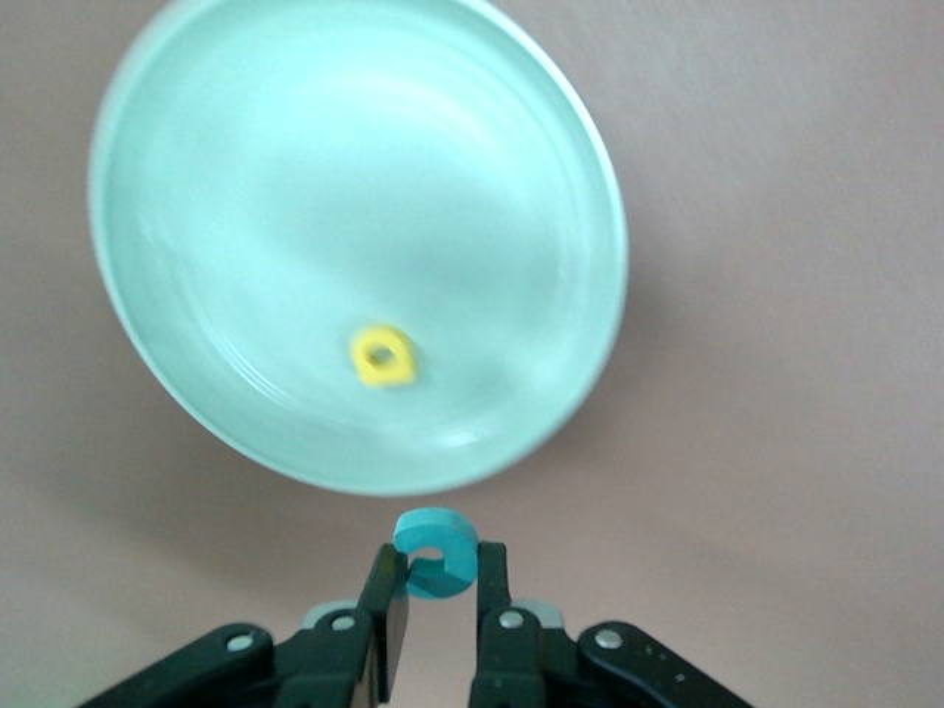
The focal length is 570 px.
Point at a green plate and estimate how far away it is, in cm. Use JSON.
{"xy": [574, 191], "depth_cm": 20.9}
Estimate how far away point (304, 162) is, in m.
0.219
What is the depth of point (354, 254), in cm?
23.2
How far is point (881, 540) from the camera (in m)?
0.270
